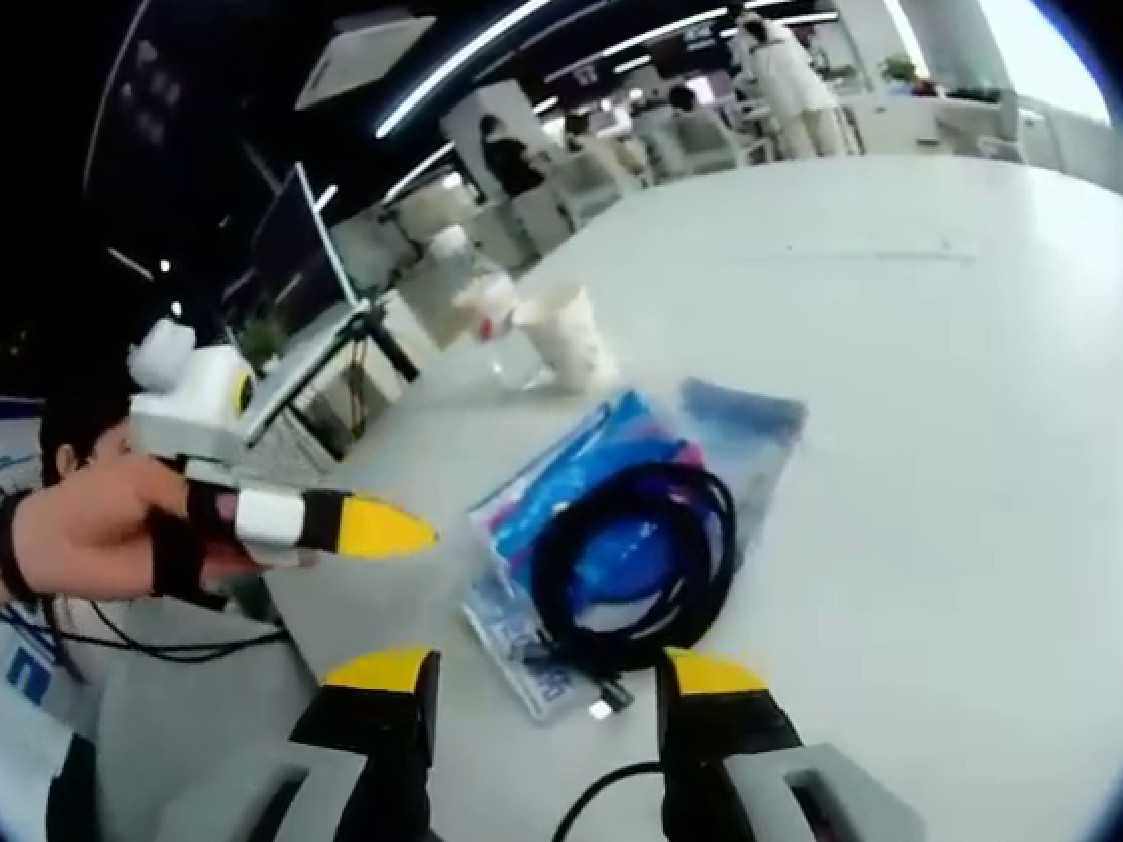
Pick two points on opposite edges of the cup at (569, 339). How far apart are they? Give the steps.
True size ~ 5.2 cm
Endpoints: (539, 352), (597, 328)
Apparent size = sqrt((597 - 539)**2 + (352 - 328)**2) = 63 px
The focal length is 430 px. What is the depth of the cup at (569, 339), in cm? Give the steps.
Depth = focal length * true size / apparent size = 430 * 5.2 / 63 = 35.5 cm
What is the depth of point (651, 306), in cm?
42.9
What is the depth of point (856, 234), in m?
0.34
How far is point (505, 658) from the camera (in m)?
0.20
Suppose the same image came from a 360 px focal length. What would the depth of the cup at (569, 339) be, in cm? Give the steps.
Depth = focal length * true size / apparent size = 360 * 5.2 / 63 = 29.7 cm
